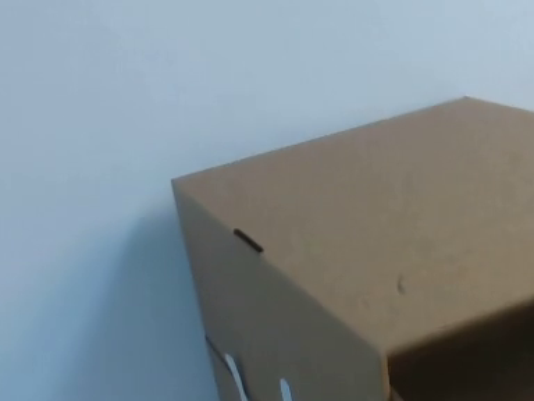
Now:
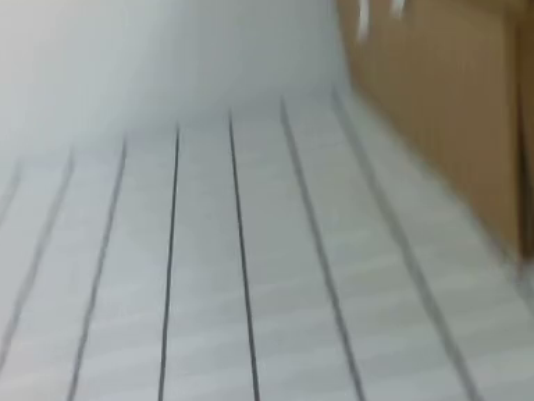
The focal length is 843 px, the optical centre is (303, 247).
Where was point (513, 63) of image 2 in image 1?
out of view
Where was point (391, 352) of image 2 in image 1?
out of view
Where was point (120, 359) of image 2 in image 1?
out of view
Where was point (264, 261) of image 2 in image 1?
out of view
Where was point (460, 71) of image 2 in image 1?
out of view
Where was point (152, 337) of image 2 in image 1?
out of view
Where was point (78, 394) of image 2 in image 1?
out of view
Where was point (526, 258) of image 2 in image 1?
out of view
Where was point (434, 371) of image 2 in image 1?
out of view
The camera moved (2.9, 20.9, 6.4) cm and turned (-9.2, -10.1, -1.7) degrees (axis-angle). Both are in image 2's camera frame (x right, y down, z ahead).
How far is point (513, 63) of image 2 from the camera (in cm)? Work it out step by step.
Same point in image 1: out of view, so can't triangulate
Depth by eye ≈ 39.3 cm
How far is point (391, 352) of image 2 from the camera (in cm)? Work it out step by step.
Same point in image 1: out of view, so can't triangulate
Depth by eye ≈ 39.8 cm
